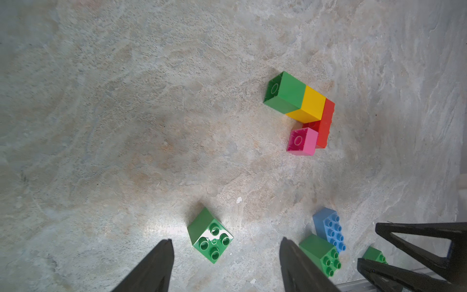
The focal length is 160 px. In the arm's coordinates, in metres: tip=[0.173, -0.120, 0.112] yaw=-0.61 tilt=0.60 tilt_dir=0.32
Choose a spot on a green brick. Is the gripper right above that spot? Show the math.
Green brick: at (211, 238)
Where the gripper would land: (193, 200)
Gap right in the image ≈ 0.010 m
Gap up in the image ≈ -0.027 m
Image right, in the arm's axes = (cos(yaw), sin(yaw)) = (cos(-0.61), sin(-0.61)) = (0.820, -0.573)
Image up, in the arm's axes = (-sin(yaw), cos(yaw)) = (0.573, 0.820)
Move = gap right × image right + gap up × image up = 0.010 × (0.820, -0.573) + (-0.027) × (0.573, 0.820) = (-0.007, -0.028) m
Target = tip + move = (0.173, -0.120) + (-0.007, -0.028) = (0.166, -0.148) m
Length of the move = √((-0.007)² + (-0.028)²) = 0.029 m
Lined up (within 0.02 m)? 0.029 ≥ 0.02, so no
